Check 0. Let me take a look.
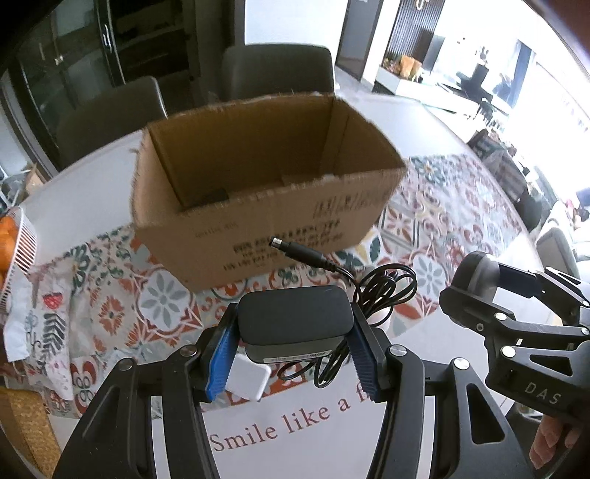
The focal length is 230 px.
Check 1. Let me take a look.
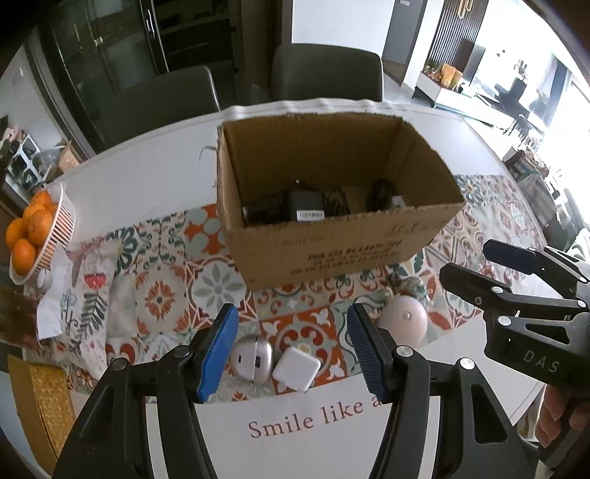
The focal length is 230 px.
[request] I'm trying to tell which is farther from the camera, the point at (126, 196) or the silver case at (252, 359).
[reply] The point at (126, 196).
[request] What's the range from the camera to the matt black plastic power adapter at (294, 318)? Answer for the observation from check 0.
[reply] 10 centimetres.
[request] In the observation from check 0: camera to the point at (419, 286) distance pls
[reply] 30 centimetres.
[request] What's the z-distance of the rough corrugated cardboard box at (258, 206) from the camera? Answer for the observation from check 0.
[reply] 15 centimetres.
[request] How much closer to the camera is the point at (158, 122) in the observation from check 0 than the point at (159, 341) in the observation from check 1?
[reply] 8 centimetres.
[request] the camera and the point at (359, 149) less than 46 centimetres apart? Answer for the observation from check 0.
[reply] Yes.
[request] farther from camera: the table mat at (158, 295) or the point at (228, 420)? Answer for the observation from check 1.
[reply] The table mat at (158, 295).
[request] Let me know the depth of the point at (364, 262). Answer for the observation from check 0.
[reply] 31 centimetres.
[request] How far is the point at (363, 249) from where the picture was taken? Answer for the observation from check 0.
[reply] 32 centimetres.
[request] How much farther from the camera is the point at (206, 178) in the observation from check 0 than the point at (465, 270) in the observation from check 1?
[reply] 17 centimetres.
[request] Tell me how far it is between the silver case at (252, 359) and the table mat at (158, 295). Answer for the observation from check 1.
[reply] 17 centimetres.
